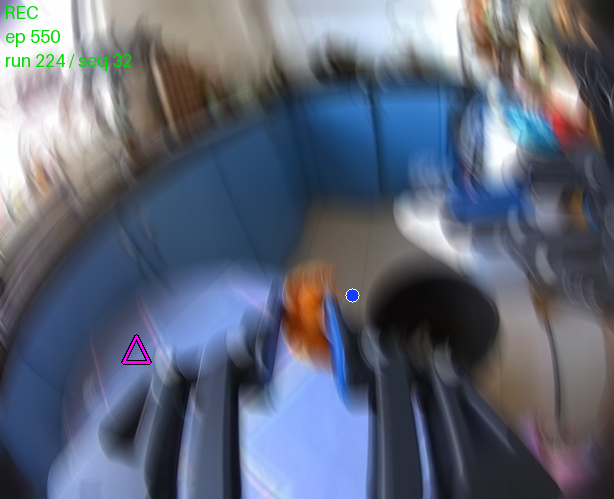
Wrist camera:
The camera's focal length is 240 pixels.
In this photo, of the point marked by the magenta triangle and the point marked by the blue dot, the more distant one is the point marked by the blue dot.
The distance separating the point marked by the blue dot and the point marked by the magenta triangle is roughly 87.8 centimeters.
